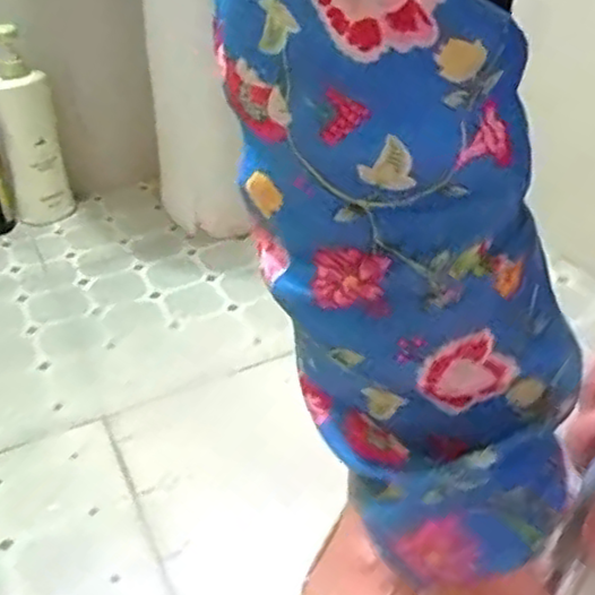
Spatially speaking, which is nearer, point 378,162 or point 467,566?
point 378,162

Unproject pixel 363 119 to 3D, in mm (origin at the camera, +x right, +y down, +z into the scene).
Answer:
(19, -50, 208)

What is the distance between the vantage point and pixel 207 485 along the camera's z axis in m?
0.657

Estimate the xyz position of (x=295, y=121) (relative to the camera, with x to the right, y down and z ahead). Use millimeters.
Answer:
(-1, -51, 214)

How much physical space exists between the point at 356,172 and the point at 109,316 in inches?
26.79

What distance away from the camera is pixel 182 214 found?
1000 millimetres

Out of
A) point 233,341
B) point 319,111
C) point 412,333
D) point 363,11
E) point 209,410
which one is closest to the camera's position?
point 363,11

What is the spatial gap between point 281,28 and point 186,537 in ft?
1.638

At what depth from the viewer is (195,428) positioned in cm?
71.4

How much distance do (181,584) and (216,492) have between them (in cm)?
9.1

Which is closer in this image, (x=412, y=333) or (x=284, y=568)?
(x=412, y=333)

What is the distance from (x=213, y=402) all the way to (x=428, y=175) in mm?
558

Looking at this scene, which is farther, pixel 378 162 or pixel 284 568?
pixel 284 568

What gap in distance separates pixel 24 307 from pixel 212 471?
0.344 meters

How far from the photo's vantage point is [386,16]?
0.185 metres

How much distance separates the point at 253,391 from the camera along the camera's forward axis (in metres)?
0.755

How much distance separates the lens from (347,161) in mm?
217

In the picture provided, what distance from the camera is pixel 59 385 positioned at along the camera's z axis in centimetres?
76.3

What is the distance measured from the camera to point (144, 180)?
114.8 centimetres

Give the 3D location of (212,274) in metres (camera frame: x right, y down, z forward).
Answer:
(-0.106, -0.029, 0.923)

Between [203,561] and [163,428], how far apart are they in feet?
0.498

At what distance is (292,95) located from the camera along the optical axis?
212mm

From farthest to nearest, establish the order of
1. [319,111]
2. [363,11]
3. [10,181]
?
[10,181] → [319,111] → [363,11]
